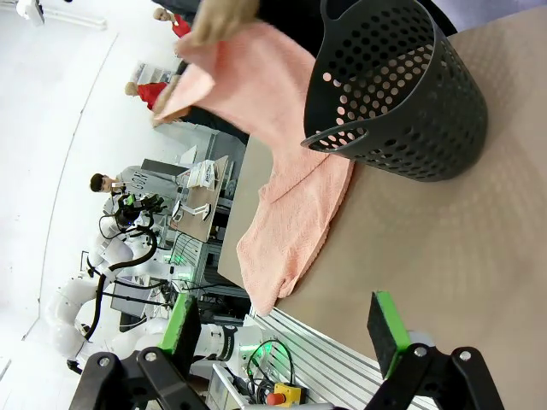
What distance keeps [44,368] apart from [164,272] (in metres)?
2.276

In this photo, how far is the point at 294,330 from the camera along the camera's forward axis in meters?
0.909

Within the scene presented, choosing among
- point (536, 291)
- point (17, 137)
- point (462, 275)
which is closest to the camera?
point (536, 291)

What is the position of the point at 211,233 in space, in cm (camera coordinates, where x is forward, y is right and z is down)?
(201.8, -41.9, 15.5)

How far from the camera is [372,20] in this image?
39.2cm

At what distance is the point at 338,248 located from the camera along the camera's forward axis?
61.0cm

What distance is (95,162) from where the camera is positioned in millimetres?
3571

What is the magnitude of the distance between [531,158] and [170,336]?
0.439 meters

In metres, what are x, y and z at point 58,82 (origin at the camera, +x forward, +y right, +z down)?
(3.200, -2.935, -1.737)

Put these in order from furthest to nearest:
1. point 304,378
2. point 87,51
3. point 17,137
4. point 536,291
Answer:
point 87,51, point 17,137, point 304,378, point 536,291

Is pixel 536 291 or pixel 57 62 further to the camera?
pixel 57 62

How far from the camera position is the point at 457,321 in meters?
0.348

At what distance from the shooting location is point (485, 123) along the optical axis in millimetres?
351

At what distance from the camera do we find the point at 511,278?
11.66 inches

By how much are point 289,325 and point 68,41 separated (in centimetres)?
462.3

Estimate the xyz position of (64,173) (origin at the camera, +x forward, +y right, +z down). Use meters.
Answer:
(3.355, -2.739, -0.475)

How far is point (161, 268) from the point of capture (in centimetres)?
224.0

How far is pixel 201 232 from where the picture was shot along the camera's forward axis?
2102 millimetres

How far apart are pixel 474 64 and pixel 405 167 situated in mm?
249

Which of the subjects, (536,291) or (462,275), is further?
(462,275)

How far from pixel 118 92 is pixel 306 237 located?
158.77 inches

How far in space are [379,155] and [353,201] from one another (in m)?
0.263
